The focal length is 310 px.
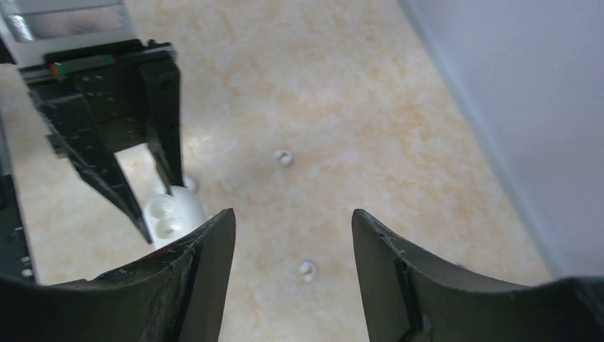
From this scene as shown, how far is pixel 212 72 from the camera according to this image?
0.516 m

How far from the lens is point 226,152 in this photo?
48.4 centimetres

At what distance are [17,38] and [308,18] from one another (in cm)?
50.3

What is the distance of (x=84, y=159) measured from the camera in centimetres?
18.1

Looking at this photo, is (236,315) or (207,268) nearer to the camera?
(207,268)

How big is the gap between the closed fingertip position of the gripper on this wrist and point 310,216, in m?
0.328

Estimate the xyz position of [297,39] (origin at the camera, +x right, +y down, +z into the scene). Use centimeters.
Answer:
(-0.9, -23.9, 54.9)

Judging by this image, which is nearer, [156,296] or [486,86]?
[156,296]

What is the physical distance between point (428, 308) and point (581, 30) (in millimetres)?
475

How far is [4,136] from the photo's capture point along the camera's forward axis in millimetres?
456

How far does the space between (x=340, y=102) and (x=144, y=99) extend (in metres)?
0.381

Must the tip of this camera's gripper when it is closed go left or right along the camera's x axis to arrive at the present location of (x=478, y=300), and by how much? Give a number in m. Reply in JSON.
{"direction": "right", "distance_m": 0.030}

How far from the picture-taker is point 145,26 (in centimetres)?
52.5

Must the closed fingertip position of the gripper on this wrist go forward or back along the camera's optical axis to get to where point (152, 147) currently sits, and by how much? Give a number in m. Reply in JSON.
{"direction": "forward", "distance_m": 0.079}

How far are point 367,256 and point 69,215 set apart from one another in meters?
0.484

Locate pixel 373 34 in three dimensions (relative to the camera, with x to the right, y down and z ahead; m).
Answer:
(0.133, -0.258, 0.570)

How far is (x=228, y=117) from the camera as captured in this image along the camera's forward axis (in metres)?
0.499

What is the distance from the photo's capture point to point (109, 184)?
0.195 metres

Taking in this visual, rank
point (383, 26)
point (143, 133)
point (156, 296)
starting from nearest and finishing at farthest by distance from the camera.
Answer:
point (156, 296) < point (143, 133) < point (383, 26)

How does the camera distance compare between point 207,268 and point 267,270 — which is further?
point 267,270

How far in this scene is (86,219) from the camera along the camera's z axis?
0.438 metres

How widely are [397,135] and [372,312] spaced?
0.452 m

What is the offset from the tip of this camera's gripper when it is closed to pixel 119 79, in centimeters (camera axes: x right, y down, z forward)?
(-10.2, -7.5, 2.8)

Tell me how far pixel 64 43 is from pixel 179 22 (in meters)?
0.436

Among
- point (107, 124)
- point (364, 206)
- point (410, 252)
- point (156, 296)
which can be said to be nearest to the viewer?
point (156, 296)

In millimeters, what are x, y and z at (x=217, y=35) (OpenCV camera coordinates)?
(-148, -239, 535)

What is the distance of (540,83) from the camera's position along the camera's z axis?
0.430 m
